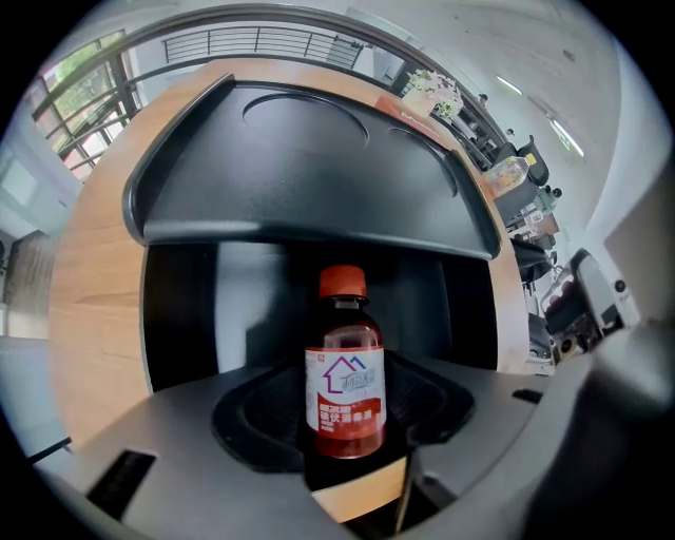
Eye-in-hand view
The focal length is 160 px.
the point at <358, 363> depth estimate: 7 cm
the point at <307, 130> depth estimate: 7 cm
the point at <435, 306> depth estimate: 15 cm
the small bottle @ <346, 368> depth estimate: 7 cm
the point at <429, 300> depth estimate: 15 cm
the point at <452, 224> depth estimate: 10 cm
